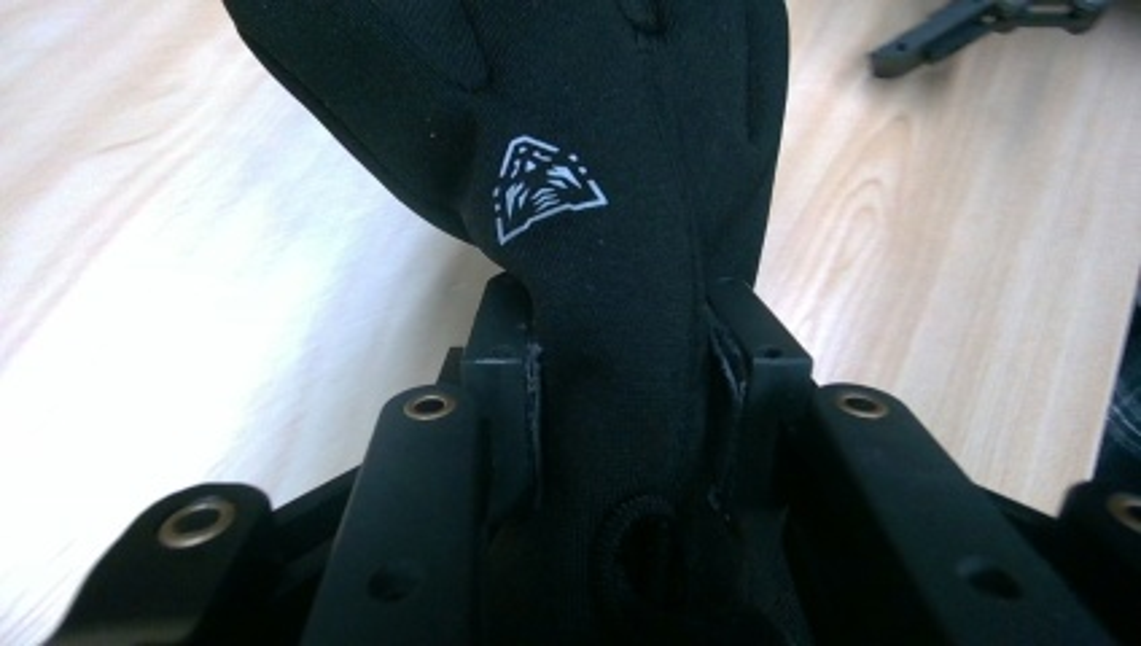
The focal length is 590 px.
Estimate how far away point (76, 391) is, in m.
0.17
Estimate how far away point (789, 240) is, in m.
0.23
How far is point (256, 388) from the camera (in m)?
0.18
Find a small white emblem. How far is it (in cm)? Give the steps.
Location: (544, 192)
Edge pixels: (493, 197), (581, 164)
Apparent span = sqrt((581 - 493)^2 + (197 - 164)^2) = 94 px
Real span ≈ 1.5 cm
Depth = focal length * real span / apparent span = 590 * 1.5 / 94 = 9.4 cm
